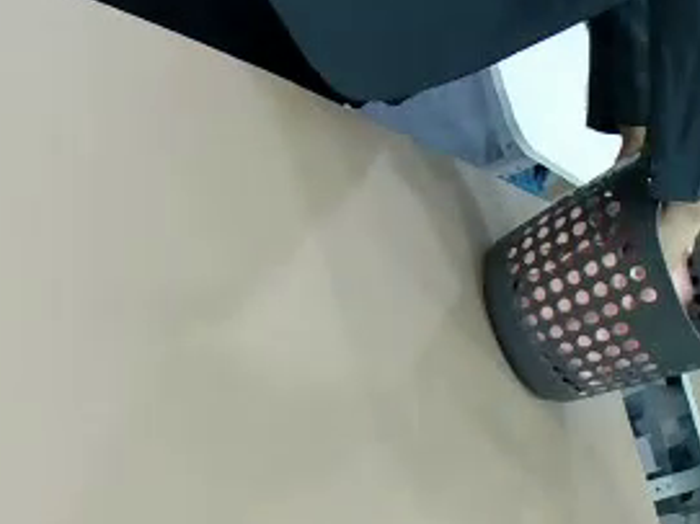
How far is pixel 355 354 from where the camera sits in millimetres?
723

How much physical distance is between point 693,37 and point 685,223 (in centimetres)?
19.1

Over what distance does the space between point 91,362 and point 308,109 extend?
367mm

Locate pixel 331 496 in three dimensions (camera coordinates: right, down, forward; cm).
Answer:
(-1.5, 16.0, 63.2)

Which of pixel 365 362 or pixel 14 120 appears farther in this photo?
pixel 365 362

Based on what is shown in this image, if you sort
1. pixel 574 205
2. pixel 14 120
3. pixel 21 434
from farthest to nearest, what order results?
pixel 574 205 → pixel 14 120 → pixel 21 434

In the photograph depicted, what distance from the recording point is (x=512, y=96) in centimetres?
131.3

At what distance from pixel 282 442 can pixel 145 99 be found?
0.823 feet

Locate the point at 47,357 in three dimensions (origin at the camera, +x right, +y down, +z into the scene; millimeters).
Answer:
(-163, 46, 484)

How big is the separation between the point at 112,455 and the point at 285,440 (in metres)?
0.152

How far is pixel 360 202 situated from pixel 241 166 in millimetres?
155

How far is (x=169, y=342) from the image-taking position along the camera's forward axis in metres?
0.565

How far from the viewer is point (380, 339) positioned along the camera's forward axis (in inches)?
30.06

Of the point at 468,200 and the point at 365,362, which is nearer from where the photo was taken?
the point at 365,362

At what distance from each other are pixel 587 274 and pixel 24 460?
577mm

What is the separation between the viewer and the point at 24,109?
0.535 m

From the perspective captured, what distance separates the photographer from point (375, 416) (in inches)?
27.96

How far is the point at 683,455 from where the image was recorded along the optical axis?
219.1 centimetres

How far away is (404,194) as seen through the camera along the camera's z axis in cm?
89.2

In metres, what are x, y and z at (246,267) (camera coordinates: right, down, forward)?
(-0.072, 0.002, 0.654)

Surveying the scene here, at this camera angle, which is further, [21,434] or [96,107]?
[96,107]

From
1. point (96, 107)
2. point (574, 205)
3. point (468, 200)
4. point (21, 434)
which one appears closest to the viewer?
point (21, 434)

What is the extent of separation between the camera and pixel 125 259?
0.561 m
